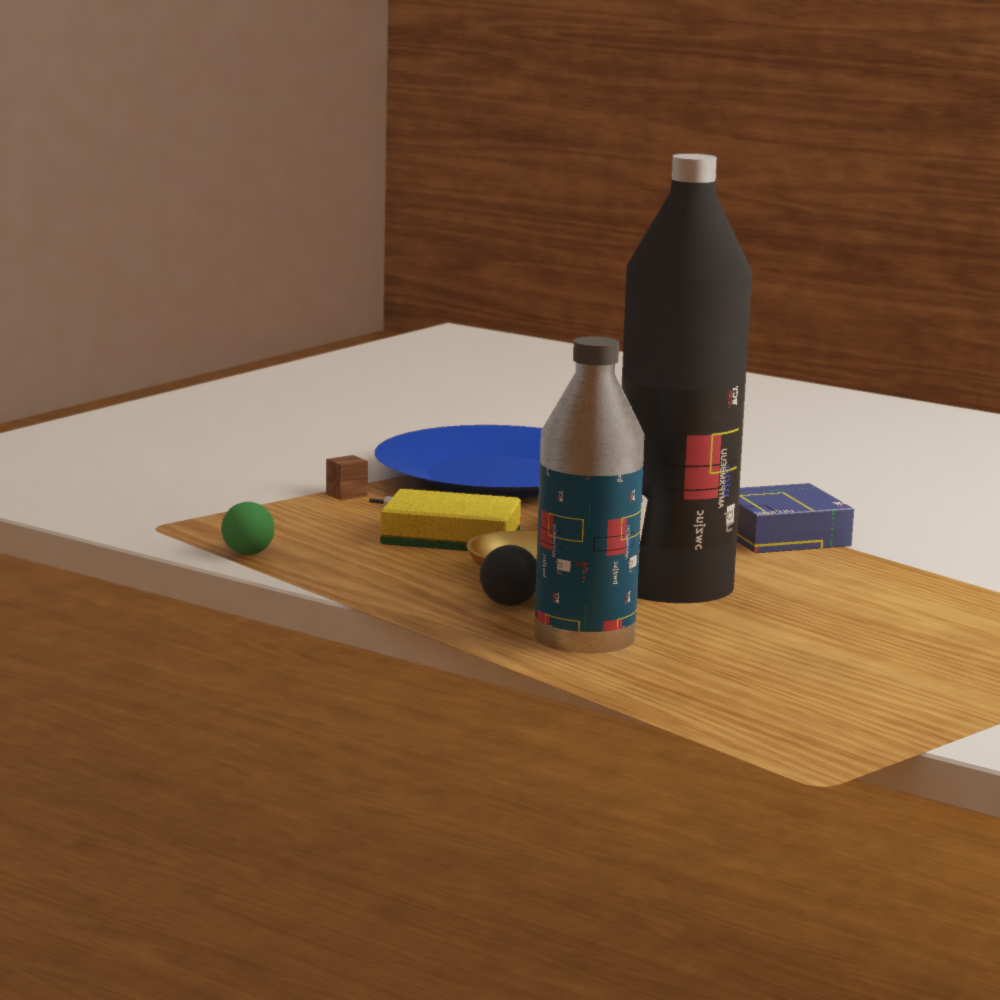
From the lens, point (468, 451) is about 2.0 m away.
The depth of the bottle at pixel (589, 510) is 1.5 m.
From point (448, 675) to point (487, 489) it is 1.5 m.
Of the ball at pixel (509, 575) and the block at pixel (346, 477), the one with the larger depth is the block.
